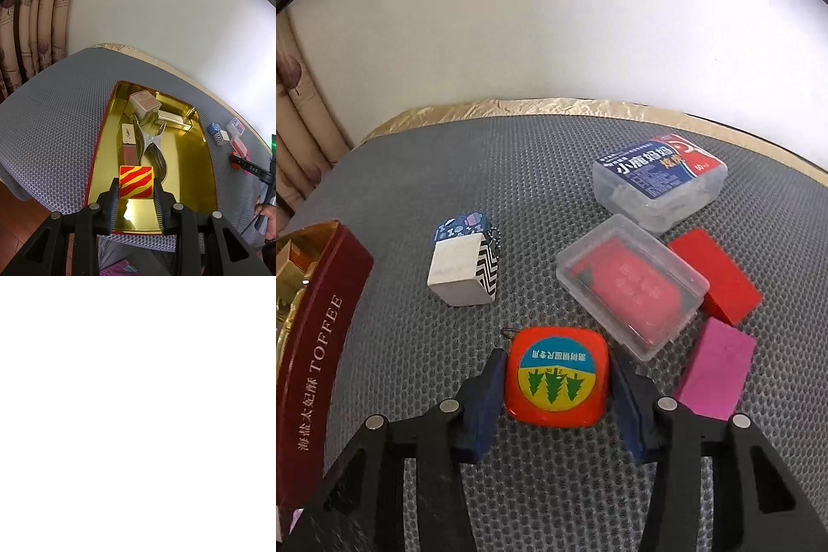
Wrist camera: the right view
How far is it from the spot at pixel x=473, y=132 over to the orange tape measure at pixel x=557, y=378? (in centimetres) 31.6 centimeters
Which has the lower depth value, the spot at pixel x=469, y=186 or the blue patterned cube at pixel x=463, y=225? The blue patterned cube at pixel x=463, y=225
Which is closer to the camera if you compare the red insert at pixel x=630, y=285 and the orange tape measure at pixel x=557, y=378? The orange tape measure
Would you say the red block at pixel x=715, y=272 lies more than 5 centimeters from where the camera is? Yes
